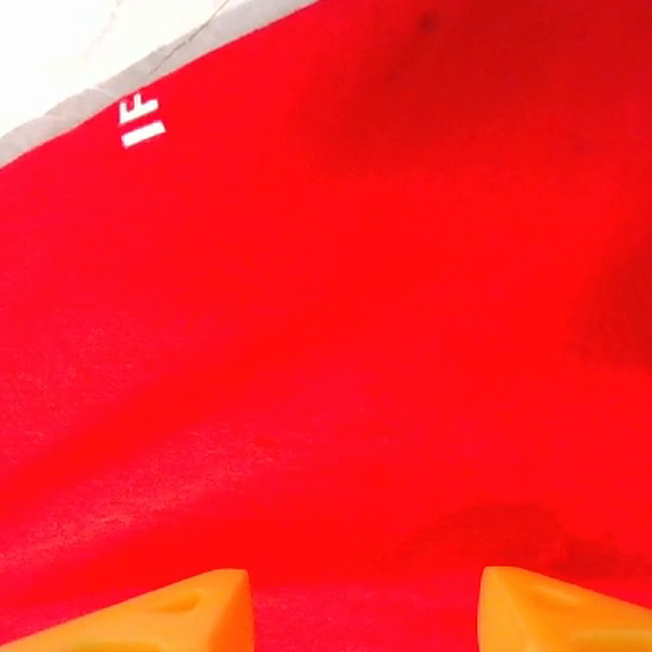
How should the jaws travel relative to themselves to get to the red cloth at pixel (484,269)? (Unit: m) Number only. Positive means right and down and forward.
[0.021, -0.038, 0.038]
